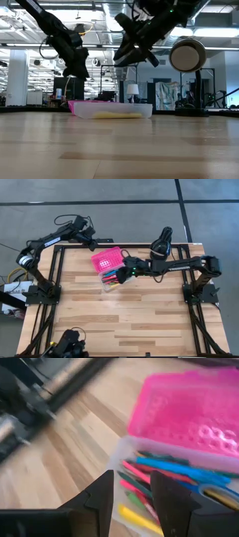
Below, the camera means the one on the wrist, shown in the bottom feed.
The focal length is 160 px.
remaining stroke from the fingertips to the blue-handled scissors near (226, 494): 0.070m.
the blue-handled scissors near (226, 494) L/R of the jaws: Right.
